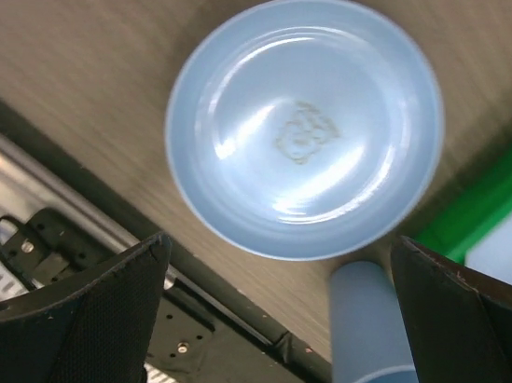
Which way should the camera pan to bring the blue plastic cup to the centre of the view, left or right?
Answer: right
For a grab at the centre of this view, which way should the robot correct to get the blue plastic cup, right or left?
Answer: right
